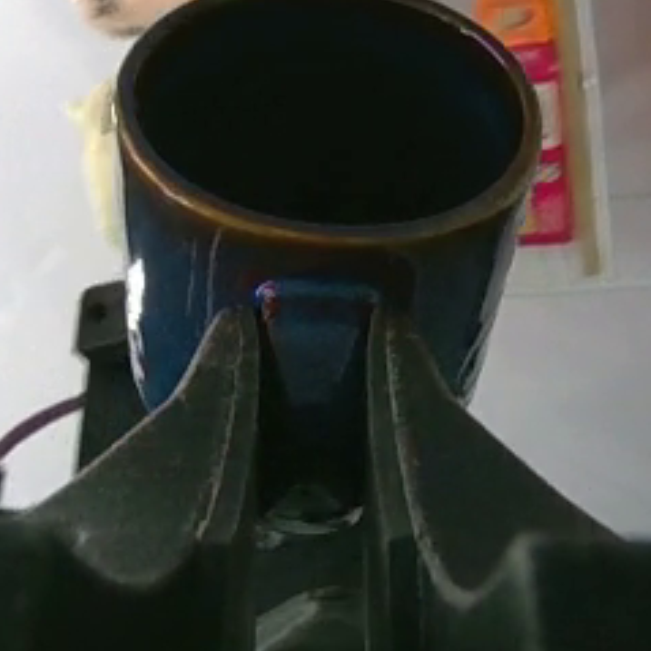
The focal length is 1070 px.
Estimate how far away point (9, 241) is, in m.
0.892
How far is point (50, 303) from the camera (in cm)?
89.6
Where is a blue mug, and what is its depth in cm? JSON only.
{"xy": [325, 134], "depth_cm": 19.1}
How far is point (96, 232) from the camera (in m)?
0.876
